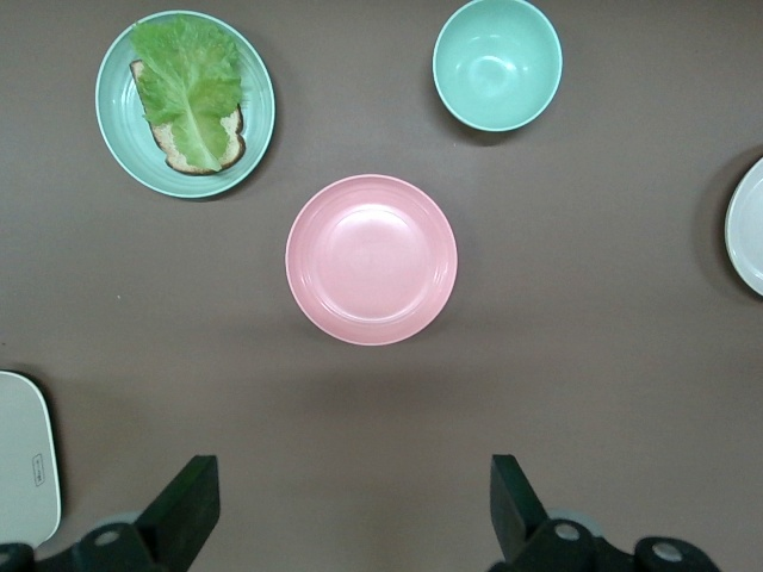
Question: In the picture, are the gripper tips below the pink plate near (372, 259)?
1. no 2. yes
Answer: 2

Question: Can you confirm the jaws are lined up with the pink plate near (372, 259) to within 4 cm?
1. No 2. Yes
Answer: 1

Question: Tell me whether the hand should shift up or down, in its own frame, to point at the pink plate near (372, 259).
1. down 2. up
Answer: 2

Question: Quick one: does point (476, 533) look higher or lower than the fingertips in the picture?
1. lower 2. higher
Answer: 1

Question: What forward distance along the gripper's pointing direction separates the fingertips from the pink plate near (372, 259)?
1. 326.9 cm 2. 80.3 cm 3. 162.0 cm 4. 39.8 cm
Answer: 4

